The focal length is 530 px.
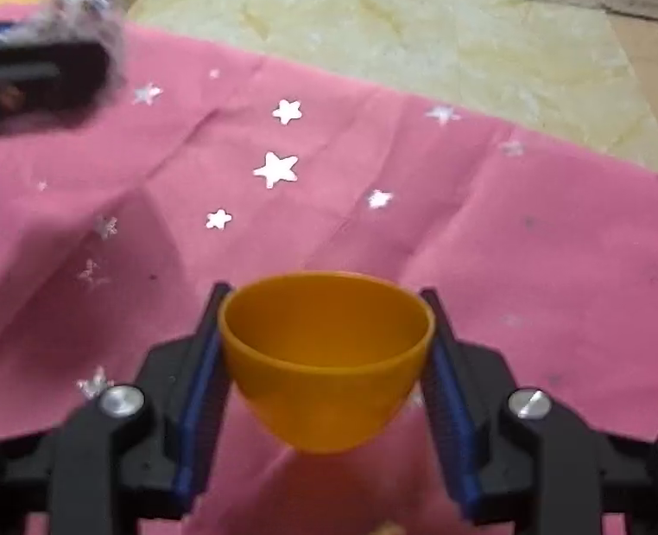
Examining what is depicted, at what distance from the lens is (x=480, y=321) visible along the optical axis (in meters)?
0.147

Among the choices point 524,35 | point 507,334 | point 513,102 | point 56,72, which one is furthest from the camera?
point 524,35

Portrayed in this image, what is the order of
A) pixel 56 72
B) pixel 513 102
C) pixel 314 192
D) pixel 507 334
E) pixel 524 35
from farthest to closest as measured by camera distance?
pixel 524 35 > pixel 513 102 > pixel 314 192 > pixel 507 334 > pixel 56 72

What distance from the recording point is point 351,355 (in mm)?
119

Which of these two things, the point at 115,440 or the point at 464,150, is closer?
the point at 115,440

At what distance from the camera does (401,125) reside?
0.628ft

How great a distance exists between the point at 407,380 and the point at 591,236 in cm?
10.2

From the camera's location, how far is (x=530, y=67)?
1.393 meters

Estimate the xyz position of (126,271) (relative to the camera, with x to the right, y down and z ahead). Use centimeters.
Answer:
(-6.4, 0.3, 16.0)

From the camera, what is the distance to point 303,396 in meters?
0.090

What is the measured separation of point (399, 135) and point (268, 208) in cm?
5.7

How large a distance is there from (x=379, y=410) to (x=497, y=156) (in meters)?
0.119

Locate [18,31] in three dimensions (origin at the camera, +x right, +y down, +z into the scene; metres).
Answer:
(-0.087, -0.062, 0.119)

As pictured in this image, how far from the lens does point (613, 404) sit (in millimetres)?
130

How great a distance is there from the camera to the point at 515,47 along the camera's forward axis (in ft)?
4.755

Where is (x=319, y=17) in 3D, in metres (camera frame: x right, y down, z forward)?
(-0.032, -0.799, 1.580)

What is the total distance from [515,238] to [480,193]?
2.1 cm

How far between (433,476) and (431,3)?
178.5cm

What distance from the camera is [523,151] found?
183mm

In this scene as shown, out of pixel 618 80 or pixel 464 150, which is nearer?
pixel 464 150

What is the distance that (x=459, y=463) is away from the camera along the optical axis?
0.076m

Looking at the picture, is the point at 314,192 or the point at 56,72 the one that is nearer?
the point at 56,72

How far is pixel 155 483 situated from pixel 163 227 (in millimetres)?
114
